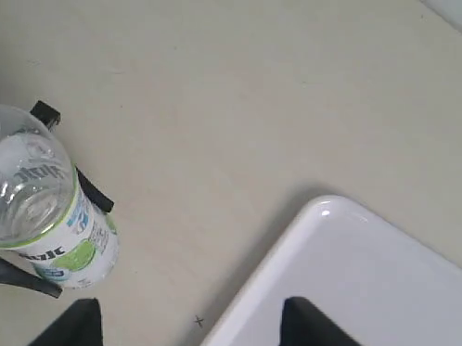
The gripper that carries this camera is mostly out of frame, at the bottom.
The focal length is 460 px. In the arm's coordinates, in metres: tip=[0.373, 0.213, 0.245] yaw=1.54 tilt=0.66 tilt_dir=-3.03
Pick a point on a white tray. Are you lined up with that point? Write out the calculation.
White tray: pixel (376, 278)
Going straight down, the gripper lands at: (217, 340)
Gap right in the picture ≈ 0.132 m
Gap up in the picture ≈ 0.052 m
Picture right, in the arm's axes = (cos(yaw), sin(yaw)) = (cos(1.54), sin(1.54)) = (0.031, 1.000)
Picture up, in the arm's axes = (-sin(yaw), cos(yaw)) = (-1.000, 0.031)
Move = gap right * picture right + gap up * picture up = 0.132 * (0.031, 1.000) + 0.052 * (-1.000, 0.031) = (-0.048, 0.134) m
Target = tip + move = (0.373, 0.213) + (-0.048, 0.134) = (0.325, 0.347) m
Length of the move = sqrt((-0.048)^2 + 0.134^2) = 0.142 m
Lined up (within 0.02 m)? 0.142 >= 0.02, so no
